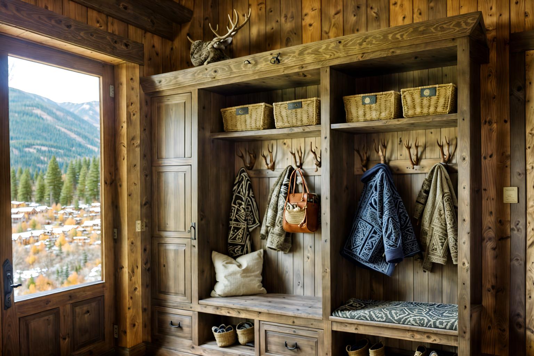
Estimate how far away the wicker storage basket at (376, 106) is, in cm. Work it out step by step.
Edges: (344, 110), (401, 103)
True span ≈ 38.0 cm
Span in pixels = √((401 - 344)² + (110 - 103)²) = 57 px
Focal length ≈ 440 px
Depth = focal length · true span / span in pixels = 440 · 38.0 / 57 = 293.3 cm
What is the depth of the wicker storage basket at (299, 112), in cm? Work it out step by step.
Edges: (273, 114), (320, 110)
True span ≈ 34.3 cm
Span in pixels = √((320 - 273)² + (114 - 110)²) = 47 px
Depth = focal length · true span / span in pixels = 440 · 34.3 / 47 = 321.1 cm
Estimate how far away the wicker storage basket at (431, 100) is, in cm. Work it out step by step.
Edges: (401, 102), (456, 97)
True span ≈ 34.2 cm
Span in pixels = √((456 - 401)² + (102 - 97)²) = 55 px
Depth = focal length · true span / span in pixels = 440 · 34.2 / 55 = 273.6 cm
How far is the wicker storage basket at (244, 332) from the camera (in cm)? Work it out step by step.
Edges: (245, 321), (245, 345)
True span ≈ 18.4 cm
Span in pixels = 345 - 321 = 24 px
Depth = focal length · true span / span in pixels = 440 · 18.4 / 24 = 337.3 cm
